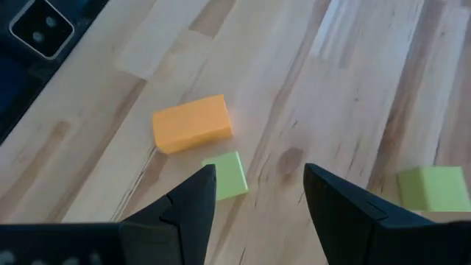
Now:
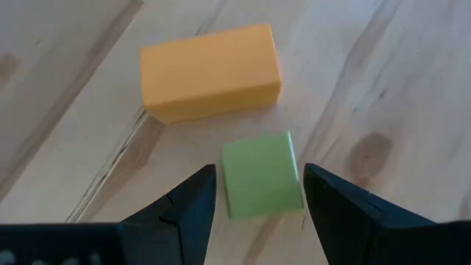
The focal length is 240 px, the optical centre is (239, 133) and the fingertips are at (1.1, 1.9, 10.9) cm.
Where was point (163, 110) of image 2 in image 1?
[166, 147]
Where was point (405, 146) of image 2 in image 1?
[310, 153]
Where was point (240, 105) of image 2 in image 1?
[210, 140]
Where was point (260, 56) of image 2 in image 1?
[217, 113]
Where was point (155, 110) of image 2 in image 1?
[163, 147]
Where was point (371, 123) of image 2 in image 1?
[289, 141]
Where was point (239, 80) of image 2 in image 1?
[207, 127]
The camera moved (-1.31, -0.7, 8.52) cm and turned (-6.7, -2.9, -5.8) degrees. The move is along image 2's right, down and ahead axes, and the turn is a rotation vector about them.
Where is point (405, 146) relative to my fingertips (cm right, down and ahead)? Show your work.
In image 1: (310, 153)
Lens distortion: small
With the camera's turn undone = (310, 153) rotated by (6.7, 2.9, 5.8) degrees = (322, 133)
Disparity in x = 322 - 405 = -83 px
Pixels from centre = 322 - 239 = 83 px
Depth = (focal length × move right - pixels from centre × move ahead) / disparity = (240 × (-1.31) - 83 × 8.52) / (-83) = (-314.4 - 707.16) / (-83) = -1021.56 / (-83) = 12.3 cm
Right of the camera = (x - centre x) × depth / focal length = (405 - 239) × 12.3 / 240 = 8.5 cm
Down from the camera = (y - centre y) × depth / focal length = (146 - 133) × 12.3 / 240 = 0.7 cm
Offset = (right, down, depth) - fingertips = (8.5, 0.7, 12.3) - (1.1, 1.9, 10.9) = (7.4, -1.2, 1.4) cm
Is that point where the fingertips would close? no
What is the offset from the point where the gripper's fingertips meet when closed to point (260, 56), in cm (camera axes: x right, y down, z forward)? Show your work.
In image 1: (217, 113)
Lens distortion: small
With the camera's turn undone = (217, 113) rotated by (6.7, 2.9, 5.8) degrees = (233, 83)
Disparity in x = 233 - 260 = -27 px
Pixels from centre = 233 - 239 = -6 px
Depth = (focal length × move right - pixels from centre × move ahead) / disparity = (240 × (-1.31) - (-6) × 8.52) / (-27) = (-314.4 - (-51.12)) / (-27) = -263.28 / (-27) = 9.8 cm
Right of the camera = (x - centre x) × depth / focal length = (260 - 239) × 9.8 / 240 = 0.9 cm
Down from the camera = (y - centre y) × depth / focal length = (56 - 133) × 9.8 / 240 = -3.1 cm
Offset = (right, down, depth) - fingertips = (0.9, -3.1, 9.8) - (1.1, 1.9, 10.9) = (-0.2, -5.0, -1.1) cm
Is that point where the fingertips would close? no
